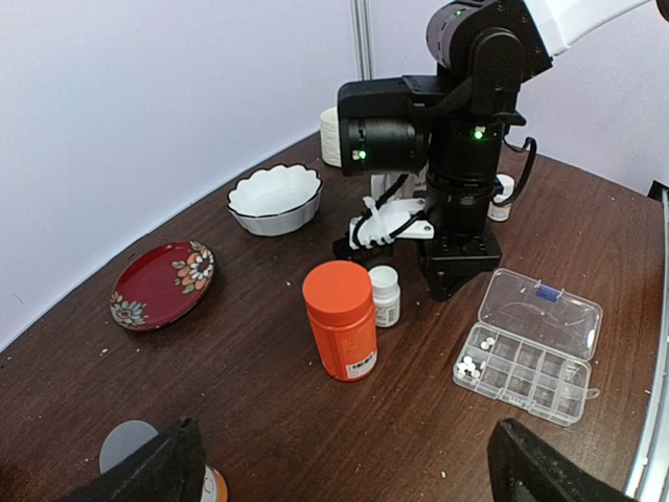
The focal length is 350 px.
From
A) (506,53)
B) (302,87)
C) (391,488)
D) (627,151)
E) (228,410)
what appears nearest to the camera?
(506,53)

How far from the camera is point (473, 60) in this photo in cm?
17.6

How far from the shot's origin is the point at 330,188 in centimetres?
55.7

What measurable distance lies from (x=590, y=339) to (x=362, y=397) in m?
0.24

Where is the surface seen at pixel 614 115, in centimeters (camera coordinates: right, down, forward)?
(51.0, -27.5, 49.0)

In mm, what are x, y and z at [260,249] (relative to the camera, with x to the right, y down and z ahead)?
(-112, -16, 465)

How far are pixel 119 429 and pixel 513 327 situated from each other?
0.36m

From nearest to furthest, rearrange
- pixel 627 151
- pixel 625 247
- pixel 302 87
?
1. pixel 625 247
2. pixel 627 151
3. pixel 302 87

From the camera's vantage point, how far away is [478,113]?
20.2cm

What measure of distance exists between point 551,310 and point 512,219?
16.7 centimetres

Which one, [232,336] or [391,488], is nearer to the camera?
[391,488]

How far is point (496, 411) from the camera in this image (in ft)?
0.89

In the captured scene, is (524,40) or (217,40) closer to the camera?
(524,40)

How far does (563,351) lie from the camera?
29.6 cm

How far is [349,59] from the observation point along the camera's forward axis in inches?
30.01

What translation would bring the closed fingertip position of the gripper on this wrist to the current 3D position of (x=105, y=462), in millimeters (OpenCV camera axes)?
(-152, 74, 69)

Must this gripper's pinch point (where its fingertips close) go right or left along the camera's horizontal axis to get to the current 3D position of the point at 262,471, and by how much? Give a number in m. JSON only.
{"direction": "left", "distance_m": 0.069}

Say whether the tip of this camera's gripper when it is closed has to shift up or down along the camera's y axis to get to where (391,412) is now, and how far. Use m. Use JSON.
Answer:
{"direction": "down", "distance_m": 0.079}

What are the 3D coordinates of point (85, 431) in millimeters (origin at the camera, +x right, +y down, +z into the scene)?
(-281, 184, 280)

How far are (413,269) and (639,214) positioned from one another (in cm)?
41.9

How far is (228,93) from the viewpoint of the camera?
57.2 cm

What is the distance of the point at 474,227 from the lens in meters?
0.28

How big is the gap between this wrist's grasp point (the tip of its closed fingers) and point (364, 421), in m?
0.21

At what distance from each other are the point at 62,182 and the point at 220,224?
0.27 metres

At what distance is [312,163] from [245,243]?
0.23 metres

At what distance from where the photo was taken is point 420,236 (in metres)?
0.29
